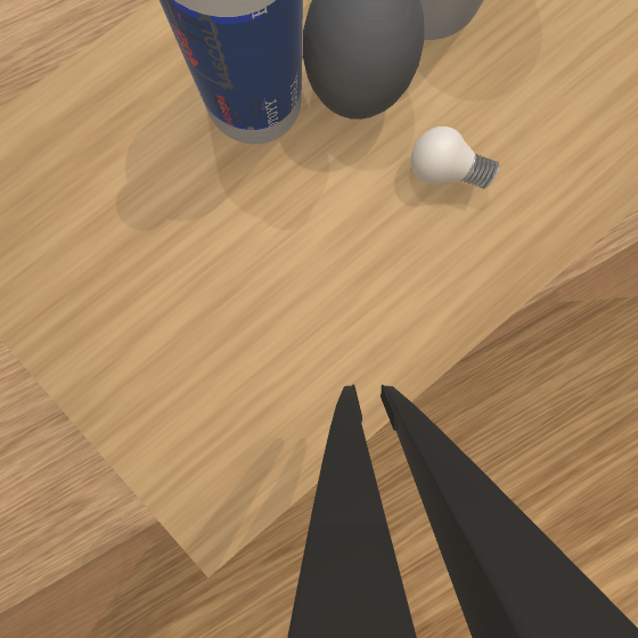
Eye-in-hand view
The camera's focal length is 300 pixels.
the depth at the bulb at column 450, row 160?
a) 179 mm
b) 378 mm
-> a
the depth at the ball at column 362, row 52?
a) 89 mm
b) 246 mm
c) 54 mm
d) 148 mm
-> d
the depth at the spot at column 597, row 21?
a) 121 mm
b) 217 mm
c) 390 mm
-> b
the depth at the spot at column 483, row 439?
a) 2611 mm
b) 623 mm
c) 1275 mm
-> b
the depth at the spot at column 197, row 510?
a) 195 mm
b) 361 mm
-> a
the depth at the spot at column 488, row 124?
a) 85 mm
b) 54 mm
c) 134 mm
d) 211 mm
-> d
